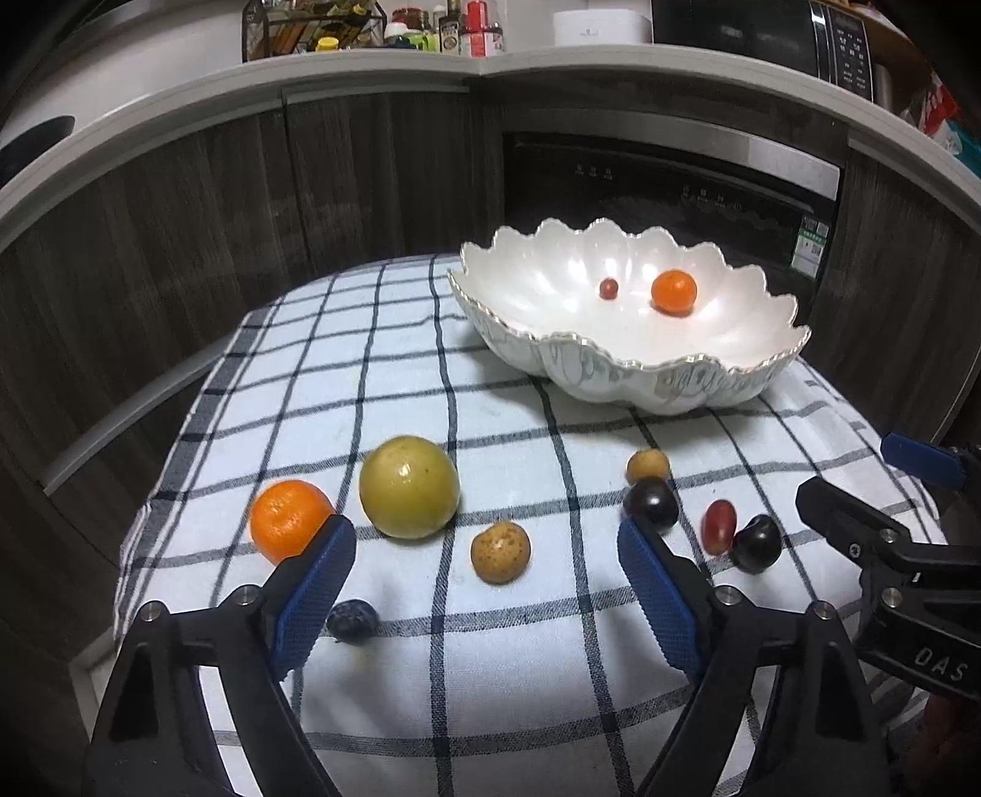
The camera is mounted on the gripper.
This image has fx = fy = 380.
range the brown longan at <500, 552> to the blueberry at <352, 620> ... 7 centimetres.
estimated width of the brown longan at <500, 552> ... 3 centimetres.
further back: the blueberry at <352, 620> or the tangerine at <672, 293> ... The tangerine.
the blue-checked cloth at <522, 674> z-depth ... 12 centimetres.
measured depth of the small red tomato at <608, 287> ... 34 centimetres.
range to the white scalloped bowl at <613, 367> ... 18 centimetres.
